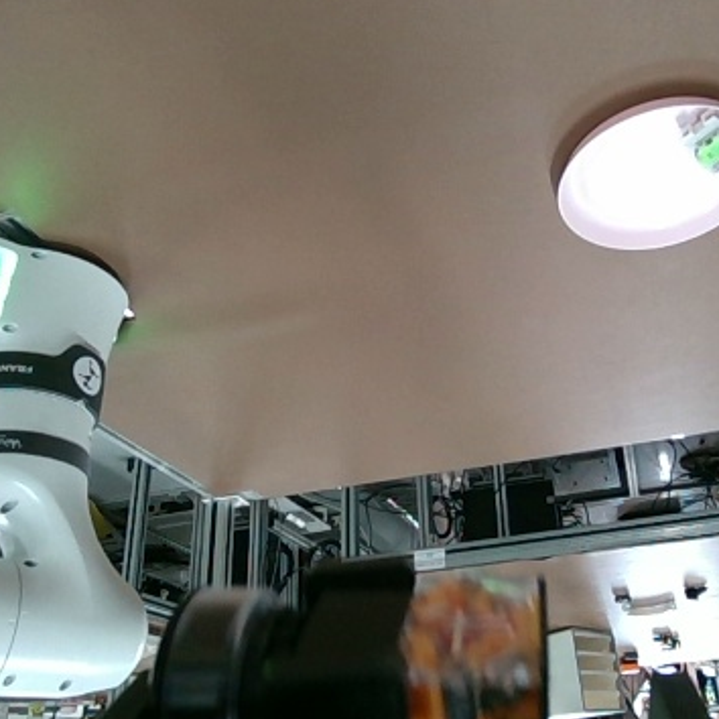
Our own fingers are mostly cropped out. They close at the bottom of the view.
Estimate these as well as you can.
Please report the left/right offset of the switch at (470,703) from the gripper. I'd say 0.4 inches to the right.
